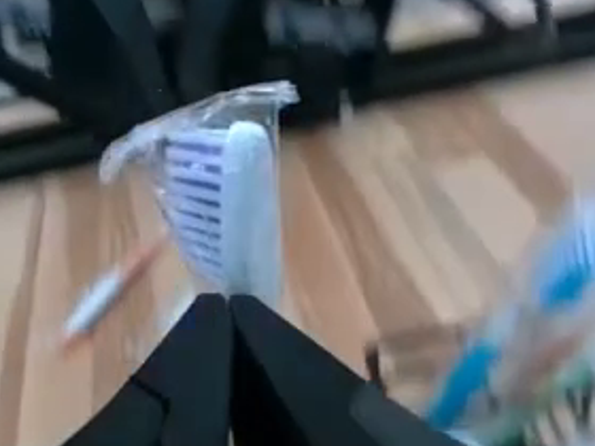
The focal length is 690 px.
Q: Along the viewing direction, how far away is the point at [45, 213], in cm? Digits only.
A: 54.7
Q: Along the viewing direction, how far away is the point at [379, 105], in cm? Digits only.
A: 64.0
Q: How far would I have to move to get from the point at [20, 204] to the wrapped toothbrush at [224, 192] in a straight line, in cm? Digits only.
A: 48.2
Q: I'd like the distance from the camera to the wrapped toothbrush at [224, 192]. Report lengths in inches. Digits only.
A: 5.3
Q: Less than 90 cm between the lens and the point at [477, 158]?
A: yes
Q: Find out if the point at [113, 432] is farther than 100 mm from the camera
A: no
